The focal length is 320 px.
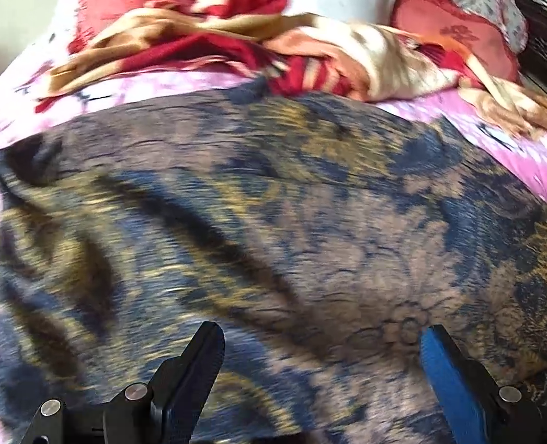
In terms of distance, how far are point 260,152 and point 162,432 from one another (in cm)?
14.7

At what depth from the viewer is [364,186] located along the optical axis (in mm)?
180

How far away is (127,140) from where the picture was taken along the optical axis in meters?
0.167

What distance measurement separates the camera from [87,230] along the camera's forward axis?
145 millimetres

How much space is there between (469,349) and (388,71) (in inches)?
9.16

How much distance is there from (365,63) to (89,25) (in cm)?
56.2

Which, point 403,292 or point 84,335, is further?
point 403,292

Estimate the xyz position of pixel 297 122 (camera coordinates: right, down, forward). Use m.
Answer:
(0.013, -0.062, 0.193)

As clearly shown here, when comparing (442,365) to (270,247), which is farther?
(270,247)

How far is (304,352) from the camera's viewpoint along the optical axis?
13.2 cm

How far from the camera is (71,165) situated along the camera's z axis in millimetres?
156

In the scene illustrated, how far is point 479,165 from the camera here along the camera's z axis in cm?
19.9

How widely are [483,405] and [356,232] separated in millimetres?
118

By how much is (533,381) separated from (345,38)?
0.288 meters

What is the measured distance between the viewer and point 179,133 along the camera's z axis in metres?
0.175

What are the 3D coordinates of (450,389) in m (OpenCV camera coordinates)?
(0.050, 0.048, 0.073)

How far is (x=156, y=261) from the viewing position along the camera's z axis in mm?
141

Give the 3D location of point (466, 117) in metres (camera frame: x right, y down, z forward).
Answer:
(0.193, -0.114, 0.277)

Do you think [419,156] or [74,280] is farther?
[419,156]

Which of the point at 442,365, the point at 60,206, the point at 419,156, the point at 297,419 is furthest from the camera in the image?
the point at 419,156

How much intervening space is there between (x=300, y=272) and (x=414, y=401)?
8.2 cm

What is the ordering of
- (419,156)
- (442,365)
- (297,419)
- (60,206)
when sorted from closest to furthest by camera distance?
(442,365) → (297,419) → (60,206) → (419,156)

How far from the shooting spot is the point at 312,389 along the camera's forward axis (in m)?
0.127
